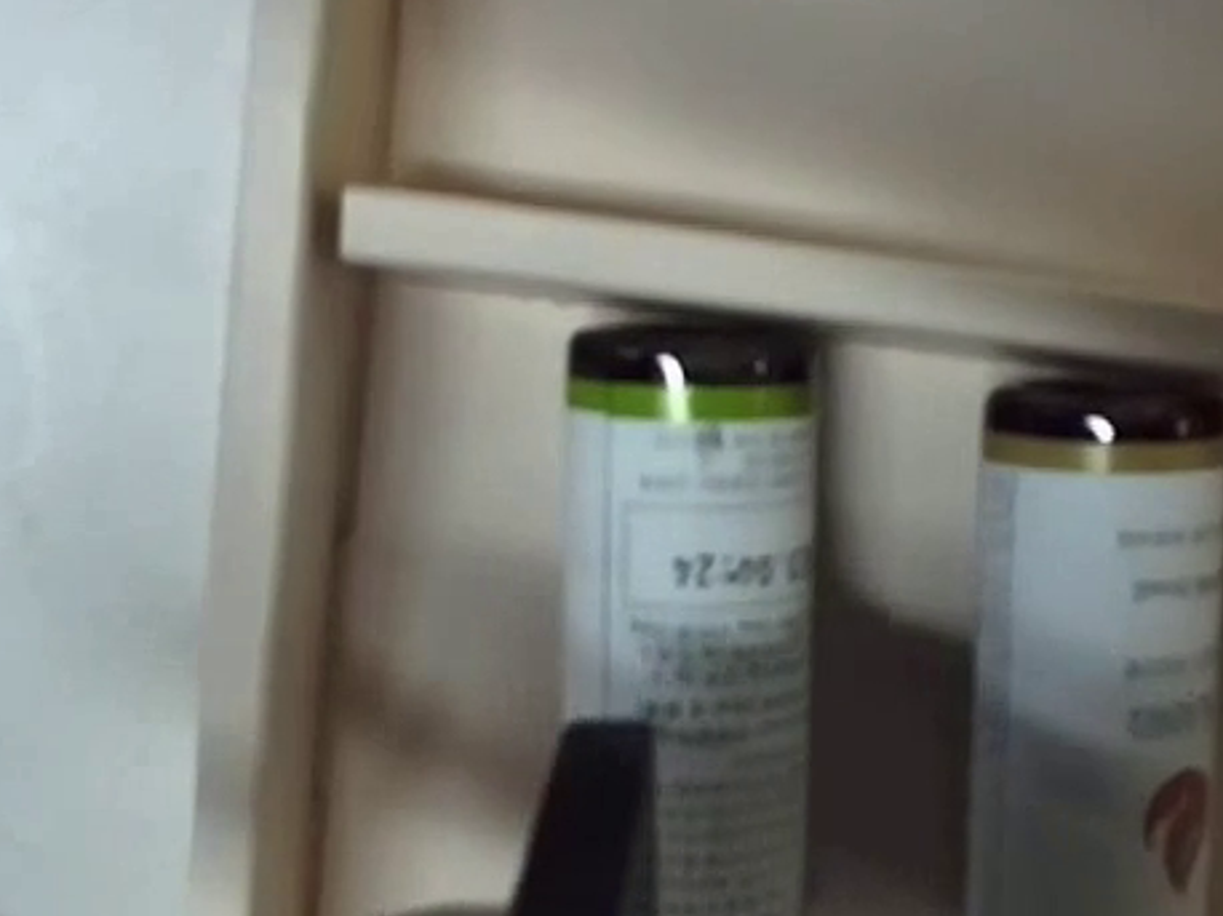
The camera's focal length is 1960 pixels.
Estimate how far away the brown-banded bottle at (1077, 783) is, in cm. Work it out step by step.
Actual size ≈ 2.4 cm
Endpoints: (966, 779), (1212, 789)
Size in pixels = √((1212 - 966)² + (789 - 779)²) = 246 px
Depth = focal length × actual size / size in pixels = 1960 × 2.4 / 246 = 19.1 cm
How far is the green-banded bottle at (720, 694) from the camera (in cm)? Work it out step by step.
Actual size ≈ 2.4 cm
Endpoints: (564, 694), (810, 694)
Size in pixels = 810 - 564 = 246 px
Depth = focal length × actual size / size in pixels = 1960 × 2.4 / 246 = 19.1 cm
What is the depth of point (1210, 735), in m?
0.192
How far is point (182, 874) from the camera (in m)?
0.210
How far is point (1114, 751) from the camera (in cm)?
18.5
